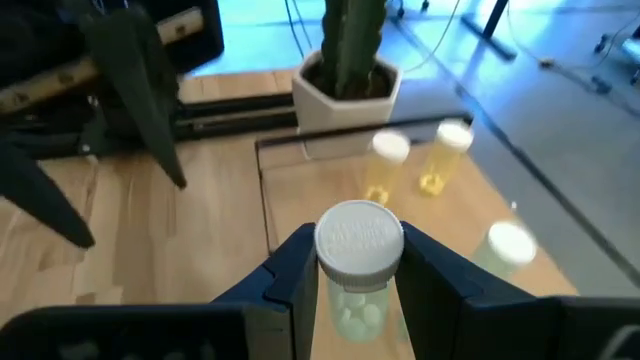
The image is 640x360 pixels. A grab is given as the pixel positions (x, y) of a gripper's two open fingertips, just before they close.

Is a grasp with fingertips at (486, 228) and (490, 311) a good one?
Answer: Yes

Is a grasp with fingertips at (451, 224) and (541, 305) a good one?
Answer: Yes

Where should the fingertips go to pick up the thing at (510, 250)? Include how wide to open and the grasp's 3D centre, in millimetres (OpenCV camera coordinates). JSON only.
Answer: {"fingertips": [[457, 238], [522, 297]], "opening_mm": 48, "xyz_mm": [101, 54, 202]}

